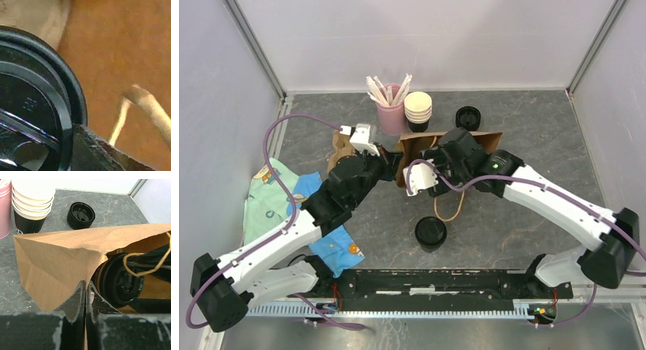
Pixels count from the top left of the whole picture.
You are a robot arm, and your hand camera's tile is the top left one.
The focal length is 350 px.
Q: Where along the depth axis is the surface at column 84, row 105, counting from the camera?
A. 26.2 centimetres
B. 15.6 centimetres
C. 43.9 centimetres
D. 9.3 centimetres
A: B
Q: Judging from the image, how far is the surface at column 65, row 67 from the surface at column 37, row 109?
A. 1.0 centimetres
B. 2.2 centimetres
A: B
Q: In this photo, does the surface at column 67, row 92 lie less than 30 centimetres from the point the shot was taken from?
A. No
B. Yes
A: B
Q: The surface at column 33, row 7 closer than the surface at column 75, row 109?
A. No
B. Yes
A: A
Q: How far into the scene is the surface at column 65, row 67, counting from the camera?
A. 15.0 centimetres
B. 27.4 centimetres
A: A
